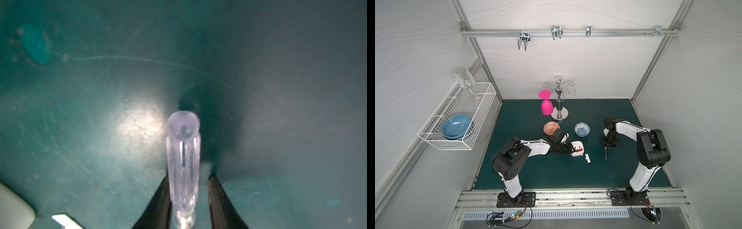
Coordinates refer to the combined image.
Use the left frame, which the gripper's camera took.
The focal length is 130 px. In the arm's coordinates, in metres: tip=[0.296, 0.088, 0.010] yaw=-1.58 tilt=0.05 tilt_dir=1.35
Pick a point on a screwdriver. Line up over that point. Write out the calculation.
Screwdriver: pixel (183, 158)
Going straight down, the gripper lands at: (187, 185)
Error right in the image ~ -0.002 m
Error up in the image ~ 0.026 m
Image right, in the arm's axes = (cos(yaw), sin(yaw)) = (cos(-1.58), sin(-1.58)) = (-0.009, -1.000)
Image up, in the arm's axes = (-sin(yaw), cos(yaw)) = (1.000, -0.009)
Move = error right * image right + error up * image up = -0.002 * (-0.009, -1.000) + 0.026 * (1.000, -0.009) = (0.026, 0.002) m
Target = tip + move = (0.296, 0.088) + (0.026, 0.002) = (0.322, 0.090) m
Distance to move = sqrt(0.026**2 + 0.002**2) = 0.026 m
Lined up to begin with (within 0.02 m)? 0.026 >= 0.02, so no
